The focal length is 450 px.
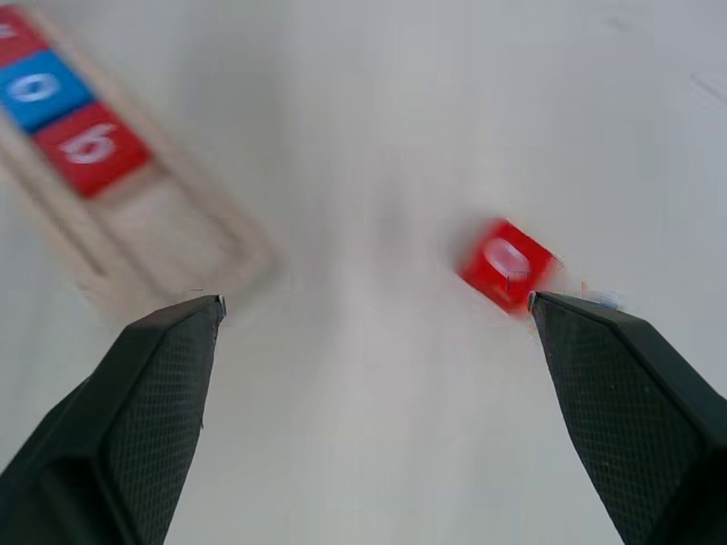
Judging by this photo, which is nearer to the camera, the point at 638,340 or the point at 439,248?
the point at 638,340

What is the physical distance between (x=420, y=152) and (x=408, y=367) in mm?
101

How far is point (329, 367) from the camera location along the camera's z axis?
6.69 inches

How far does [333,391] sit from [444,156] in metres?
0.12

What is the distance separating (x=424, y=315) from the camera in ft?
0.60

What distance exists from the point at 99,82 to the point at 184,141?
0.05m

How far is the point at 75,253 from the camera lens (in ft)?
0.59

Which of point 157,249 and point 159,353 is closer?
point 159,353

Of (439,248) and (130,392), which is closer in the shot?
(130,392)

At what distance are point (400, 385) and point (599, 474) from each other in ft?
0.32

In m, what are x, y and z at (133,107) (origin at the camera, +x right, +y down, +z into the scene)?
(-0.103, -0.076, 0.204)

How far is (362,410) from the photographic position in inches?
6.51

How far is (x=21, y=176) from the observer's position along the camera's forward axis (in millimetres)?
190

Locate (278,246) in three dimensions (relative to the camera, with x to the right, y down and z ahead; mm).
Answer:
(-33, -11, 187)

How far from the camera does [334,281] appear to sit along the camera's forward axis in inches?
7.22

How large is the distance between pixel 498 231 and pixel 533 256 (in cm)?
1.8

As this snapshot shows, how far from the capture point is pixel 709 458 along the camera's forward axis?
5.6cm

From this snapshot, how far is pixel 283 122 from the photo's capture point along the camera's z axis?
21.0cm

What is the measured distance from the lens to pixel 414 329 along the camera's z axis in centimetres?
17.9

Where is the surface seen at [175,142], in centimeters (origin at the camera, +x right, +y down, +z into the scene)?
(-8.1, -5.8, 20.0)

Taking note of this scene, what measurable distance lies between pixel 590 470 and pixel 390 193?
0.471ft
